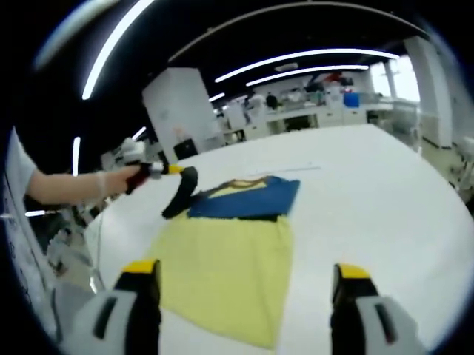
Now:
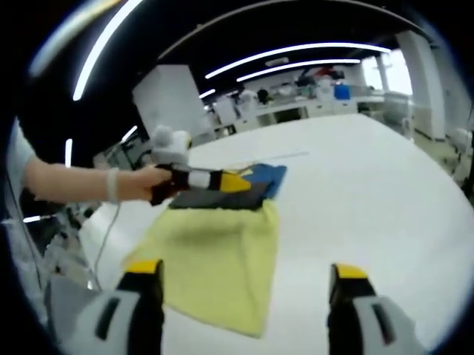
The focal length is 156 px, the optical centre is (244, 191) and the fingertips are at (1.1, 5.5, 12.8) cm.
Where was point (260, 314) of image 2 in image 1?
[273, 326]
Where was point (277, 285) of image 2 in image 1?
[290, 298]
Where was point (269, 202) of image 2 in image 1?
[284, 218]
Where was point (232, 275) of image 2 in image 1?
[245, 287]
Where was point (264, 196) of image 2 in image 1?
[279, 211]
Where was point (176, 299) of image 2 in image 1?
[184, 306]
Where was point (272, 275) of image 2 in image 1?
[286, 289]
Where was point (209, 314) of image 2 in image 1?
[220, 324]
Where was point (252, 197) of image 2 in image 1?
[266, 212]
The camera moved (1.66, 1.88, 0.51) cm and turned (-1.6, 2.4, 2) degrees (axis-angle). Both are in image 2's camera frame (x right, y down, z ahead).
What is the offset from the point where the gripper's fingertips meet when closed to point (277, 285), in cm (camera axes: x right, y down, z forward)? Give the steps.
In image 1: (290, 298)
Lens distortion: too large to triangulate
Depth ≈ 16.8 cm
Right of the camera ≈ 4.1 cm
Down from the camera ≈ 11.9 cm
Offset = (right, down, depth) - fingertips = (4.1, 11.9, 16.8) - (1.1, 5.5, 12.8) = (3.0, 6.4, 4.0) cm
Would closing now pinch that exact spot? no
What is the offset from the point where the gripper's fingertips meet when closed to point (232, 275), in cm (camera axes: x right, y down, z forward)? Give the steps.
In image 1: (245, 287)
Lens distortion: too large to triangulate
Depth ≈ 19.8 cm
Right of the camera ≈ -1.6 cm
Down from the camera ≈ 12.0 cm
Offset = (right, down, depth) - fingertips = (-1.6, 12.0, 19.8) - (1.1, 5.5, 12.8) = (-2.7, 6.5, 7.0) cm
Would closing now pinch that exact spot? no
